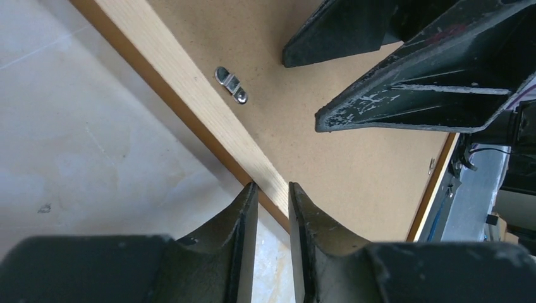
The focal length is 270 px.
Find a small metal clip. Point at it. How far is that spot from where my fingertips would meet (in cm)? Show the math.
Where the fingertips would meet: at (272, 187), depth ≈ 14.9 cm
Small metal clip: at (225, 78), depth ≈ 14.0 cm
Ahead = object depth − fingertip depth = 14.0 − 14.9 = -0.9 cm
Right of the fingertips ≈ -2.4 cm
Down from the fingertips ≈ -5.7 cm
Straight-line distance = √(ahead² + right² + down²) = √((-0.9)² + (-2.4)² + (-5.7)²) = 6.2 cm
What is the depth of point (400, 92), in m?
0.119
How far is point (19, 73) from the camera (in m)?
0.093
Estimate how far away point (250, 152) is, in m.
0.142
